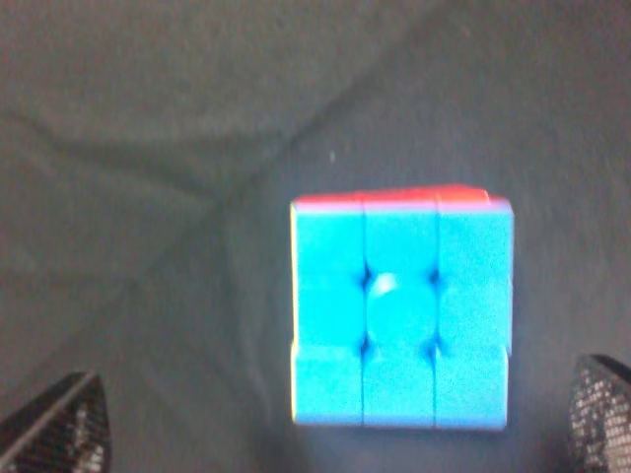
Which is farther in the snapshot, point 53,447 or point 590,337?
point 590,337

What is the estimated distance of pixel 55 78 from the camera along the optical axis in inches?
8.17

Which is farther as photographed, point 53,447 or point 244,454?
point 244,454

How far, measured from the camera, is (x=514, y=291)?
216 mm

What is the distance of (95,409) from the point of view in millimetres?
108

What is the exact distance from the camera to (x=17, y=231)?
214mm

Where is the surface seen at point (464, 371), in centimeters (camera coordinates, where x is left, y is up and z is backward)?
(-3.9, -3.6, -16.0)

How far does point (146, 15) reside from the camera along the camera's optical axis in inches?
8.08

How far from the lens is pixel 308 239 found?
157 mm

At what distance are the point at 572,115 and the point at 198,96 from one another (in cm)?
12.9

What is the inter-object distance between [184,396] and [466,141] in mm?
137

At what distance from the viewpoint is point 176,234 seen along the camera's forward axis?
214 mm

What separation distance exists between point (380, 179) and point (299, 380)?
0.08 meters

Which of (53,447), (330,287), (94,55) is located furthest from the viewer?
(94,55)

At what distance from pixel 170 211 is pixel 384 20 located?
99mm

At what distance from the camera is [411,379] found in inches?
6.30

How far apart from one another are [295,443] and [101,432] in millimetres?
125

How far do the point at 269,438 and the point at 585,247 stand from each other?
0.435 feet

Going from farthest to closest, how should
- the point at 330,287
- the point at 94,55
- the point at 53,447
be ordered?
the point at 94,55 > the point at 330,287 > the point at 53,447

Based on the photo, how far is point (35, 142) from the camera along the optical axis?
210 millimetres

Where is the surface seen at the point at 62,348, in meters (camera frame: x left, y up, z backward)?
(0.092, -0.040, -0.219)

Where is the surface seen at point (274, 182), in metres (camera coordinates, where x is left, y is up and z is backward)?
(0.015, 0.019, -0.212)
